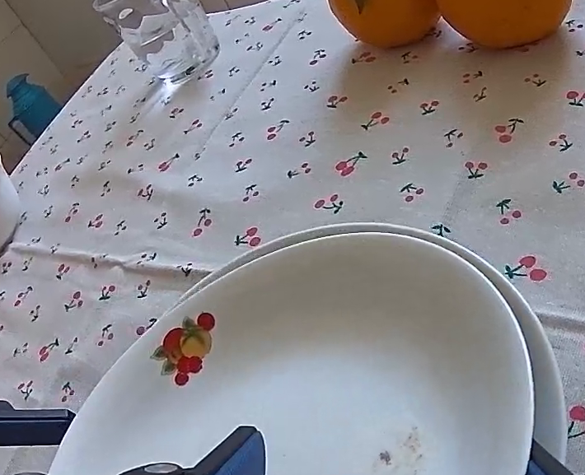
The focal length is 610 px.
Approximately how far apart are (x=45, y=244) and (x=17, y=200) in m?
0.074

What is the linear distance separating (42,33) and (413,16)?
1.870 meters

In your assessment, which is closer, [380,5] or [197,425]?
[197,425]

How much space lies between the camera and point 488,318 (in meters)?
0.152

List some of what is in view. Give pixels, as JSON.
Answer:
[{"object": "clear glass mug", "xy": [162, 21]}]

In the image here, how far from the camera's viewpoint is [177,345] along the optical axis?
0.217 meters

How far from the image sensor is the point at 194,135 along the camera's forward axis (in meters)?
0.435

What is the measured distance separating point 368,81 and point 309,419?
256mm

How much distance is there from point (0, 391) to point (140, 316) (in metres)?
0.121

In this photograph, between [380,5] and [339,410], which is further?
[380,5]

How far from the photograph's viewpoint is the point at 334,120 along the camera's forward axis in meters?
0.369

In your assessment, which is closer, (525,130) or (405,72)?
(525,130)

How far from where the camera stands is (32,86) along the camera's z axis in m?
1.714

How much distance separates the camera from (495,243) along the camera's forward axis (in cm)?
25.4

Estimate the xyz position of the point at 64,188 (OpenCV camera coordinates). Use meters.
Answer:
(-0.191, -0.043, 0.490)

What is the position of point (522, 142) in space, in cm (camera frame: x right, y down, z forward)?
(11.1, -4.8, 28.5)

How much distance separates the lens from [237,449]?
0.120 m

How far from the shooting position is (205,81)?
49.0 centimetres
